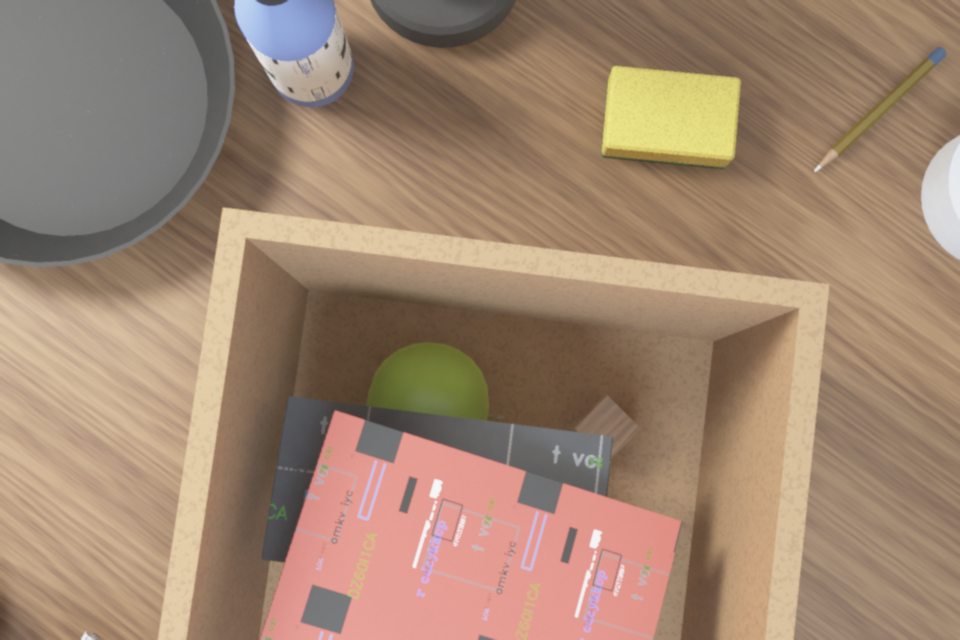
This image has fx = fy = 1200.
100 cm: is the sponge at (670, 117) farther than that from the camera?
No.
Looking at this photo, what's the depth of the block at (608, 423) in cm?
76.5 cm.
What's the depth of the spot at (589, 399) in this frame in cm?
79.7 cm.
Judge whether the pencil at (883, 106) lies more than 200 cm away from the camera.
No.
Estimate how far from the lens the spot at (469, 19) is. Report lengths in cm.
78.9 cm.
